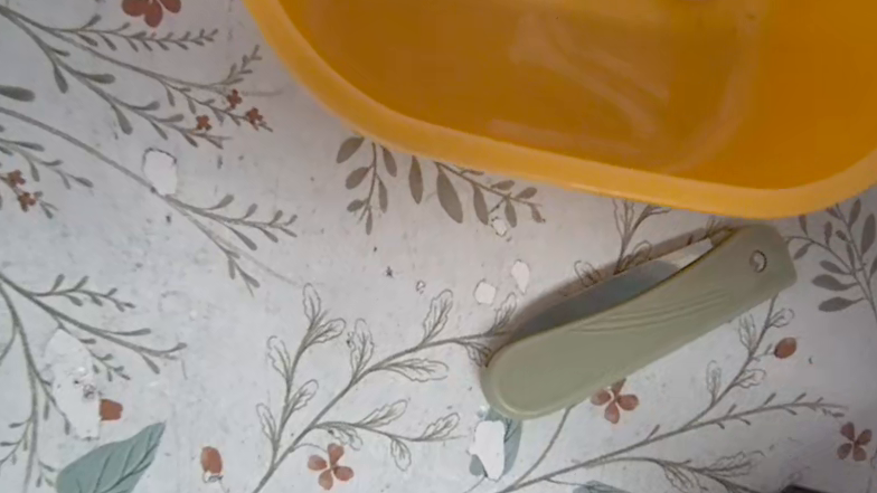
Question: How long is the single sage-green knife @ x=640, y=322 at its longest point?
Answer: I'd say 4.0 in.

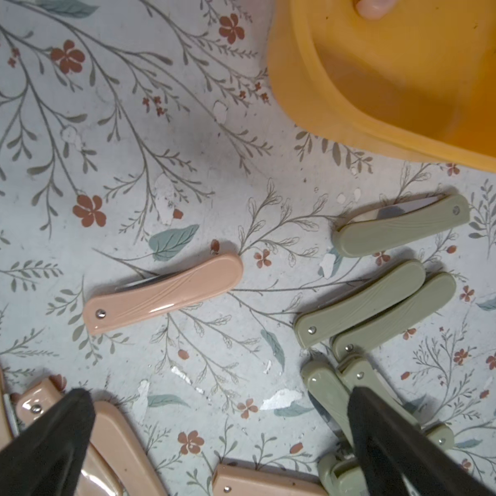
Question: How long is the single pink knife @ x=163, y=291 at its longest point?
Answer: I'd say 3.9 in.

